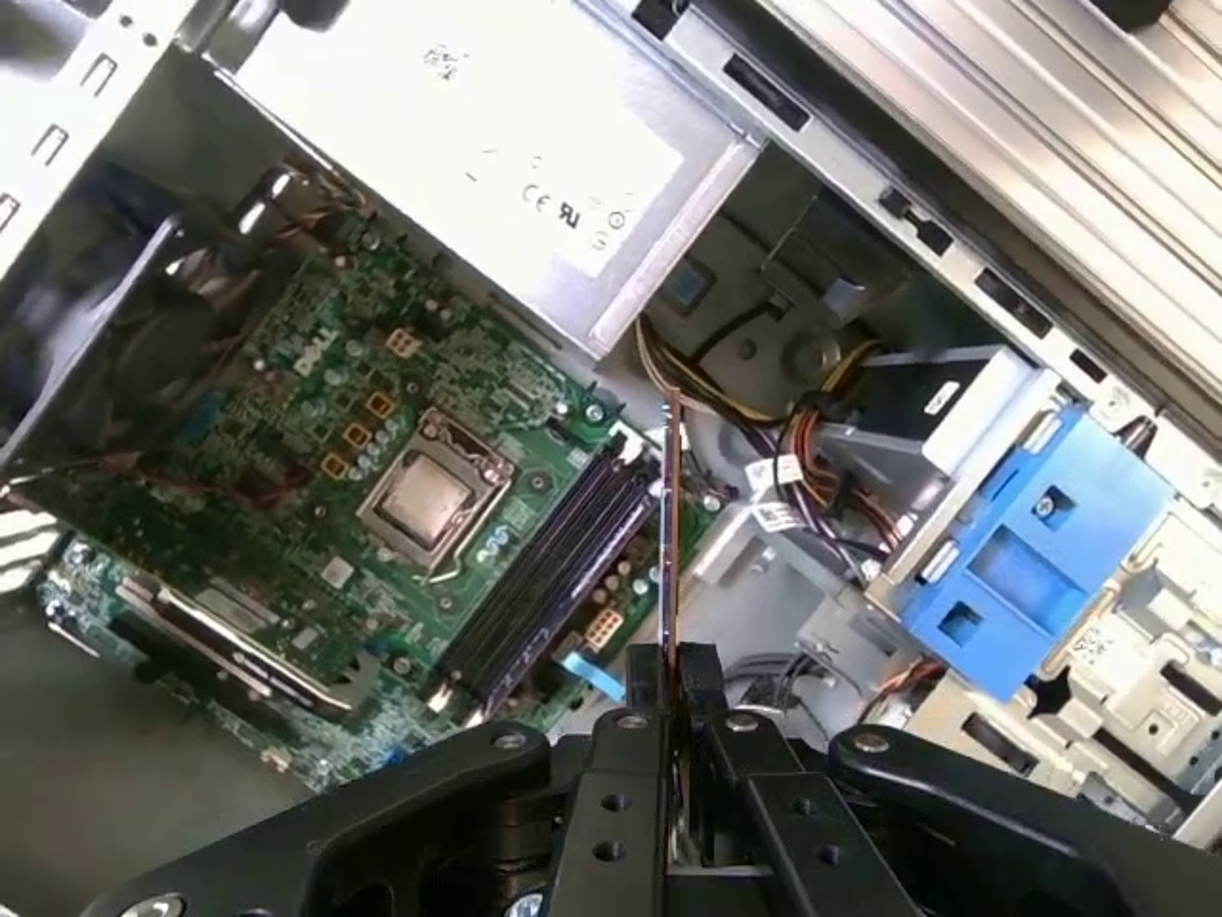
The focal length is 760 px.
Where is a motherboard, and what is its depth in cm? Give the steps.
Position in the image: (401, 520)
Opposite edges: (215, 719), (502, 317)
Span in the image = √((502 - 215)² + (719 - 317)²) = 494 px
Actual span ≈ 24.5 cm
Depth = focal length · actual span / span in the image = 760 · 24.5 / 494 = 37.7 cm
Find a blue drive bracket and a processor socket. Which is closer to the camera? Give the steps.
Blue drive bracket: pixel (1062, 511), depth ≈ 22.4 cm
Processor socket: pixel (447, 478), depth ≈ 36.1 cm
Depths: 22.4 < 36.1
Closer to the camera: blue drive bracket
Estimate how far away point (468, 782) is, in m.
0.100
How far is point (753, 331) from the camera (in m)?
0.374
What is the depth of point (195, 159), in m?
0.242
